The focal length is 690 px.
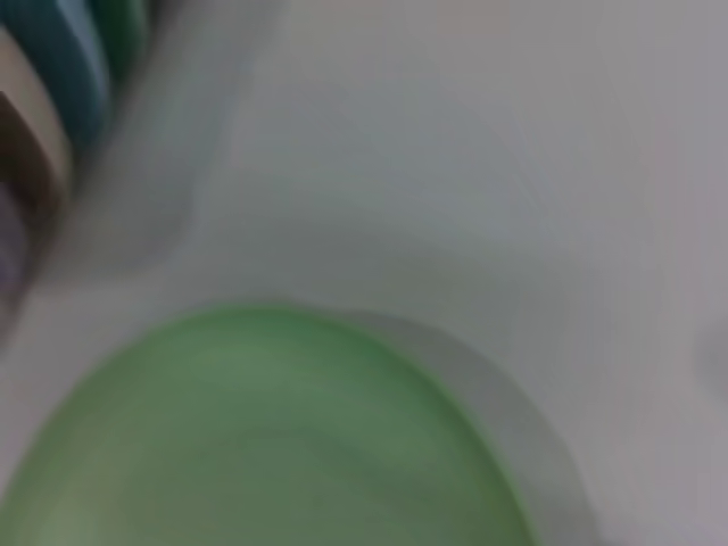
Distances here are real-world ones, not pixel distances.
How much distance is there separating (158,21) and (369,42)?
0.378 ft

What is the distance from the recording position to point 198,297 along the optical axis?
0.314 metres

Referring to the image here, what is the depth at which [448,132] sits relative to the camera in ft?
0.996

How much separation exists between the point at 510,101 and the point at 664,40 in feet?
0.216

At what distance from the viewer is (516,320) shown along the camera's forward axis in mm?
276

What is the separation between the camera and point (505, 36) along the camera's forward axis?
0.305m

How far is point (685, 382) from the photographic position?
25.6 centimetres

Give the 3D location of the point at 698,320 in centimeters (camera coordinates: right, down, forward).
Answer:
(12.3, 1.7, 26.0)

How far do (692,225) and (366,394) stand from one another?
14.5 cm

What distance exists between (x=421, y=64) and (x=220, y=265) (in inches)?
5.09

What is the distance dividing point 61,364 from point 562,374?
23.3 cm

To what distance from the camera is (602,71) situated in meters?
0.290

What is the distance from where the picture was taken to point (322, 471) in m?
0.284

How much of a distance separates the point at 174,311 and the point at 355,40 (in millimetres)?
151

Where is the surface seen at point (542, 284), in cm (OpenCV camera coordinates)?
(6.8, 0.4, 27.7)

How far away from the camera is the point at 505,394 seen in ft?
0.892

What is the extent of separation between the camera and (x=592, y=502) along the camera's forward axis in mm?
256

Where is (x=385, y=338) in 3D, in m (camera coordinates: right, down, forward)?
(0.006, 0.027, 0.291)
